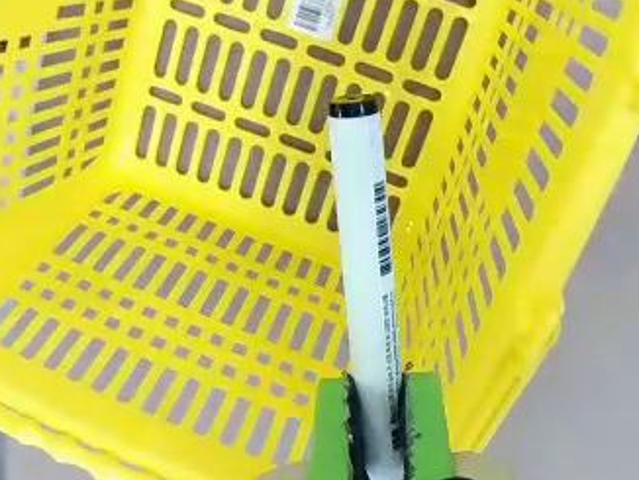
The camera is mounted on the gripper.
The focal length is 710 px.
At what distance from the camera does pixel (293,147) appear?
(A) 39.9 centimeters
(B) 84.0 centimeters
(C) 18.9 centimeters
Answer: (A)
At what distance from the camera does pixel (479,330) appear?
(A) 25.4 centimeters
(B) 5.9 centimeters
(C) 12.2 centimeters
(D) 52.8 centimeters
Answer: (A)
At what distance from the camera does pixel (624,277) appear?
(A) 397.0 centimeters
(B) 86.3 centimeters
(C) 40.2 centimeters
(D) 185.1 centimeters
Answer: (C)
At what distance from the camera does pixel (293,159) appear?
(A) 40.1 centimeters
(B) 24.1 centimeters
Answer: (A)
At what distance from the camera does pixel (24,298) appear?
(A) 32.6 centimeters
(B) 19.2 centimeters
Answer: (A)
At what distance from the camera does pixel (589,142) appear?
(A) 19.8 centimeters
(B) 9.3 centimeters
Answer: (A)
